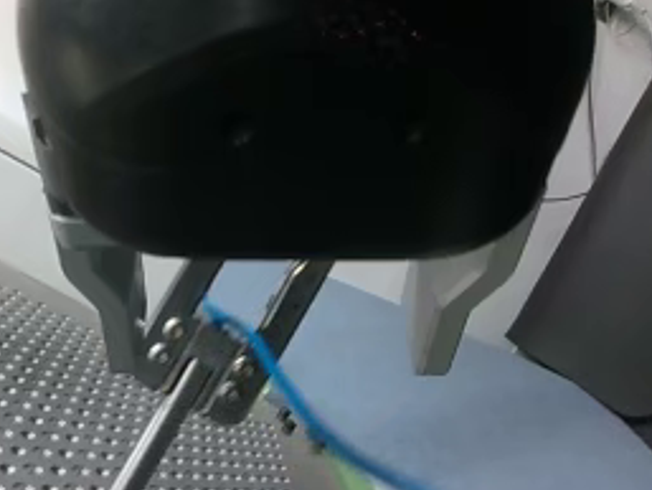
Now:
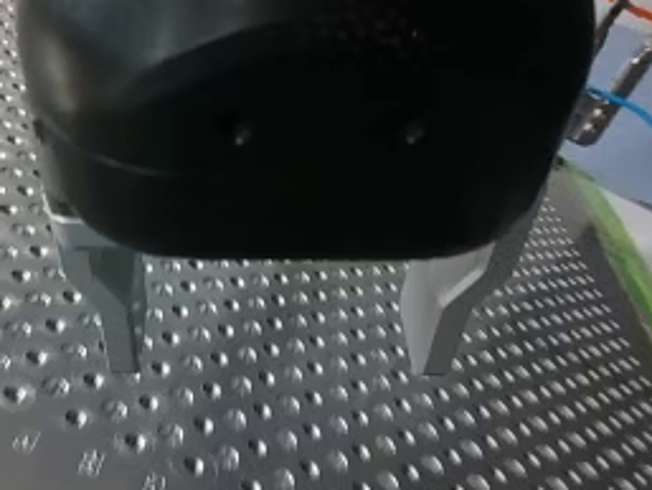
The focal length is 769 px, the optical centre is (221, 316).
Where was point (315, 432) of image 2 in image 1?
out of view
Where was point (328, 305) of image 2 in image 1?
out of view
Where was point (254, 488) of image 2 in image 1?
out of view
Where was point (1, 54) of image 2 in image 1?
out of view
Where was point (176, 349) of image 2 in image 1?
out of view
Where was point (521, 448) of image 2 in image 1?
out of view
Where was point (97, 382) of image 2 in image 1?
out of view
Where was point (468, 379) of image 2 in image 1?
out of view
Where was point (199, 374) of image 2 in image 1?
out of view
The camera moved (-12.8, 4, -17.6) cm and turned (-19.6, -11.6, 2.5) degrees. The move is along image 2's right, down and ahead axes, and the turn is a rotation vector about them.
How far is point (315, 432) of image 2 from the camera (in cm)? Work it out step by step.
Match in image 1: out of view, so can't triangulate
Depth by eye ≈ 28.3 cm
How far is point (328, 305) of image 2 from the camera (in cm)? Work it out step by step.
Match in image 1: out of view, so can't triangulate
Depth by eye ≈ 35.9 cm
